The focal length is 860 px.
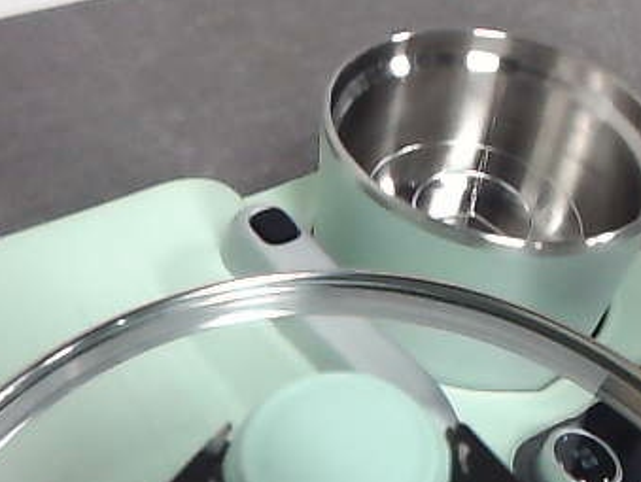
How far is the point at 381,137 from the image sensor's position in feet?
1.40

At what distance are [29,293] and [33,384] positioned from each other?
204 millimetres

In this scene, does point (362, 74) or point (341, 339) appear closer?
point (341, 339)

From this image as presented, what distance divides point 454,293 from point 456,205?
260 mm

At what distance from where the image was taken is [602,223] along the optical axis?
1.364 ft

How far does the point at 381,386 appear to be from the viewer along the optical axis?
0.12 m

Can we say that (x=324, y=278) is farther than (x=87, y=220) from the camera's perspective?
No

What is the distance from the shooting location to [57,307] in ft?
1.17

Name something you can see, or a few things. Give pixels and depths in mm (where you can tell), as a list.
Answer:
- glass lid (335, 469)
- pot (496, 169): 451 mm

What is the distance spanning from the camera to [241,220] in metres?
0.35

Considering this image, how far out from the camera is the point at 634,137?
40.7 cm

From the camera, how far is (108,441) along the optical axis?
0.31 meters

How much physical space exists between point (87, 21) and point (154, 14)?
0.05 metres

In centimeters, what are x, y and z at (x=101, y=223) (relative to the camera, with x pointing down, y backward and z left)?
(-0.8, -39.5, 10.0)

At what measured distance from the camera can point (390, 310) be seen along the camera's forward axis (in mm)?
191

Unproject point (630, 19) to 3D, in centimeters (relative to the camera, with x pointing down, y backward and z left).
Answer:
(-19.4, -75.4, -27.2)

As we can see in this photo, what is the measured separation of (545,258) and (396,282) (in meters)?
0.16

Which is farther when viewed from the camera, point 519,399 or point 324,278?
point 519,399
